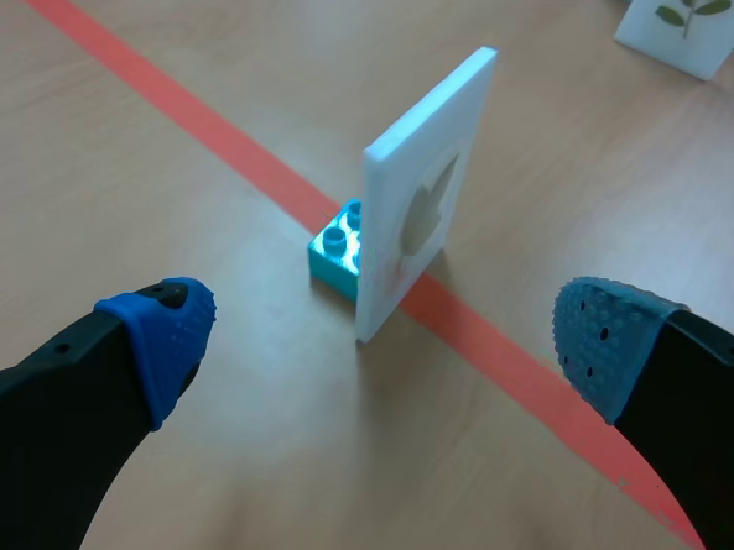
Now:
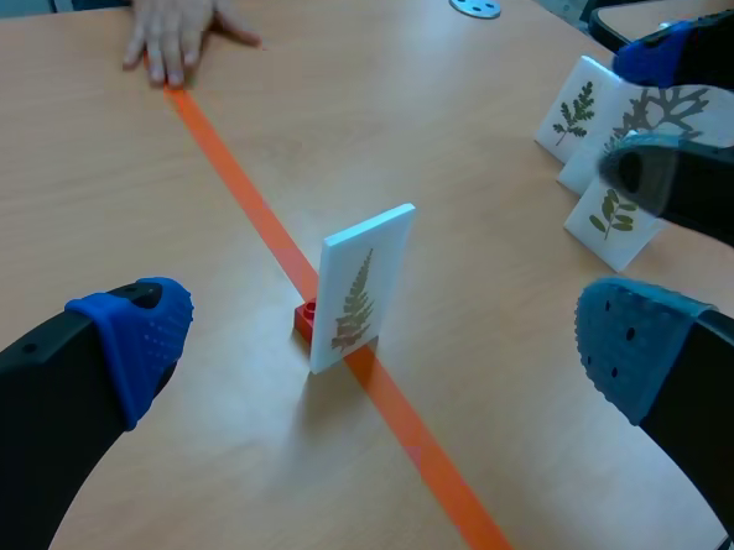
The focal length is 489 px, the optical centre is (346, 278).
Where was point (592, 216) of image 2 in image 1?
[660, 8]
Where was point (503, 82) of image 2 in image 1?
out of view
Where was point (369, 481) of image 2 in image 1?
[501, 479]
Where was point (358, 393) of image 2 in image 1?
[434, 344]
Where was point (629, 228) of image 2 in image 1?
[724, 6]
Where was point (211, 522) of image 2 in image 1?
out of view
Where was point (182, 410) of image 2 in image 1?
[166, 458]
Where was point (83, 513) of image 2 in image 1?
out of view
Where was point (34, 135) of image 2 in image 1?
out of view
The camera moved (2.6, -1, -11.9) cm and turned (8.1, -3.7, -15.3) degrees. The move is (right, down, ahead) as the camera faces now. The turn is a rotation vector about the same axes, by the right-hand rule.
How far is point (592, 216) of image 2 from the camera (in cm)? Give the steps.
Match in image 1: (660, 8)
Lens distortion: small
With the camera's turn undone = (660, 8) rotated by (-8.1, 3.7, 15.3) degrees = (739, 174)
Disparity in x = 739 - 592 = 147 px
Pixels from centre = 739 - 346 = 393 px
Depth = (focal length * move right - pixels from centre * move ahead) / disparity = (489 * 2.6 - 393 * (-11.9)) / 147 = (1271.4 - (-4676.7)) / 147 = 5948.1 / 147 = 40.5 cm
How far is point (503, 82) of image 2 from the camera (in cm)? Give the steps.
Match in image 1: out of view, so can't triangulate
Estimated depth ~ 55.7 cm
